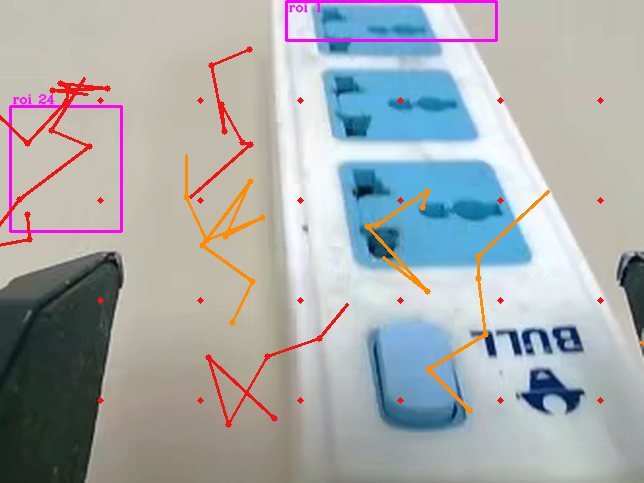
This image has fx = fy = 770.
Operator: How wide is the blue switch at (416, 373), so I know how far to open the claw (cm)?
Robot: about 1.2 centimetres
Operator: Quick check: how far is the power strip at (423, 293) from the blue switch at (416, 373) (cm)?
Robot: about 2.0 centimetres
